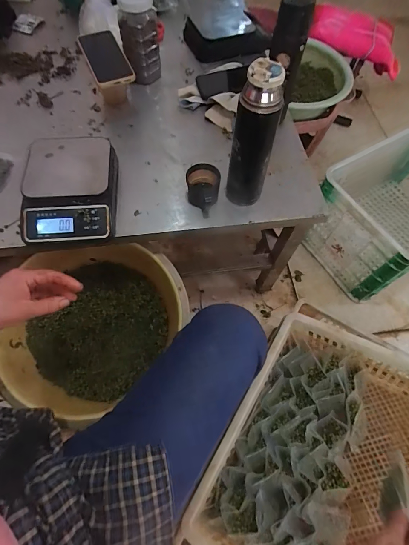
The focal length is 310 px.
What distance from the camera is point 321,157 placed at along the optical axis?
4.508 feet

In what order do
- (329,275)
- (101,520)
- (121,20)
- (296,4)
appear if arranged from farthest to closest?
(329,275) → (121,20) → (296,4) → (101,520)

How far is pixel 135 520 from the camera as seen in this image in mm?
350

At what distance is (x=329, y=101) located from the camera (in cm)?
97.7

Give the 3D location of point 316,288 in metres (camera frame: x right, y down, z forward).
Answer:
(0.377, 0.054, 1.033)

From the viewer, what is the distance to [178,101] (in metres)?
0.723

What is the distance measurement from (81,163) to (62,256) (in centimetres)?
22.3

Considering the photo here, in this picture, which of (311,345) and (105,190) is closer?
(105,190)

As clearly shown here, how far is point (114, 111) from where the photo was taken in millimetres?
728

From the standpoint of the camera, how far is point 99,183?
53.3 centimetres

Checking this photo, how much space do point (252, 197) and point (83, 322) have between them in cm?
45.5

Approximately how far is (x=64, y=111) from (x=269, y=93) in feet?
1.720

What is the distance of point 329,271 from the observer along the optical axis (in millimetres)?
1066

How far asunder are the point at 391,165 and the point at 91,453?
4.199ft

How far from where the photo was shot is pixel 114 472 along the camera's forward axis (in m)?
0.368

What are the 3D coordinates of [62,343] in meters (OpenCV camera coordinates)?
(-0.310, 0.155, 0.669)

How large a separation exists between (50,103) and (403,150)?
1.115m

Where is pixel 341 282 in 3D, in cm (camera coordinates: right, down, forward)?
(46.6, 3.2, 103.7)

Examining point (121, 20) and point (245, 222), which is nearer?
point (245, 222)

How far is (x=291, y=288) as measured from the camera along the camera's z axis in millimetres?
1044

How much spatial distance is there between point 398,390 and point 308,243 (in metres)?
0.581

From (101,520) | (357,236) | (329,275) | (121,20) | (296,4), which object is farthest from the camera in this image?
(329,275)

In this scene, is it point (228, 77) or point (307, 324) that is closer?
point (307, 324)
